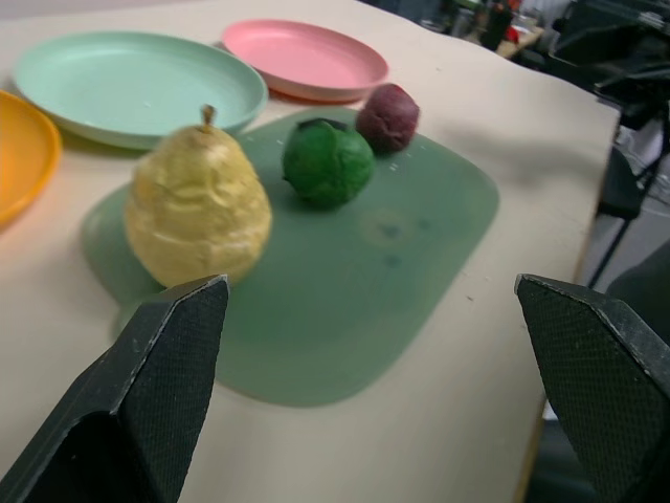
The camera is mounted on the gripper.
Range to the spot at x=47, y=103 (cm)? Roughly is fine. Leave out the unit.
31

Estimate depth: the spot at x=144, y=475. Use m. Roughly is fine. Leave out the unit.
0.06

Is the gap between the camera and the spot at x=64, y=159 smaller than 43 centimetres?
yes

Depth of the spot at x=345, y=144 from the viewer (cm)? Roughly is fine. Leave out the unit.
26

